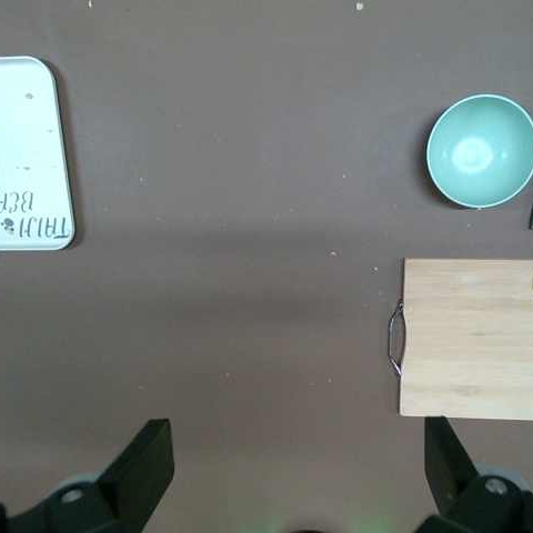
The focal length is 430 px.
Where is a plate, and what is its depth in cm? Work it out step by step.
Pixel: (20, 194)
Edge pixels: (22, 57), (22, 249)
Apparent size = 249 - 57 = 192 px
True size: about 26.9 cm
Distance from the camera = focal length * true size / apparent size = 430 * 26.9 / 192 = 60.2 cm
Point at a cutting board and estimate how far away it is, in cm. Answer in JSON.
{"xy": [489, 354], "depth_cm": 60.6}
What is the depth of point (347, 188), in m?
0.588
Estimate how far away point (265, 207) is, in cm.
60.1
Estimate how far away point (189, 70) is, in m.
0.573
